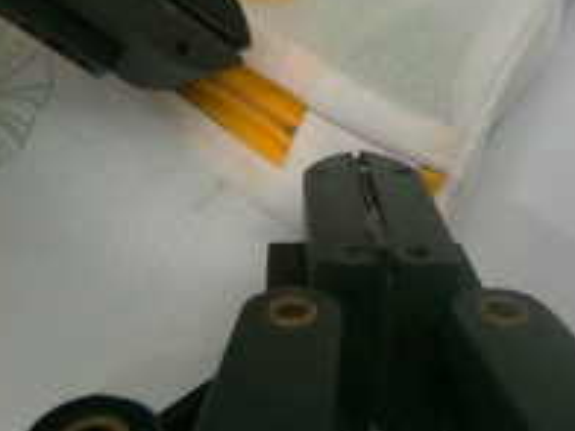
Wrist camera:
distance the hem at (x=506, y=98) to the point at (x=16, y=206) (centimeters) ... 9.8
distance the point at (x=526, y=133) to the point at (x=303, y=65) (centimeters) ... 4.4
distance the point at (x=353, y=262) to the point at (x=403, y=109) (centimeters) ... 5.0
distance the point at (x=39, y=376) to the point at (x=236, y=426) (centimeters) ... 7.9
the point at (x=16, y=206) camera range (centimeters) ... 13.0
